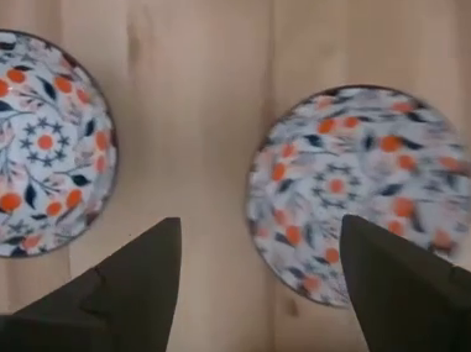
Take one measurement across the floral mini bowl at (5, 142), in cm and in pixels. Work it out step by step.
Physical size ≈ 12.1 cm
Opposite edges: (4, 30), (4, 256)
Size in pixels = 256 - 30 = 226 px
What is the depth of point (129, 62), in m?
0.26
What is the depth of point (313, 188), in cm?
25.7
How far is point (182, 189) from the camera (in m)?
0.27
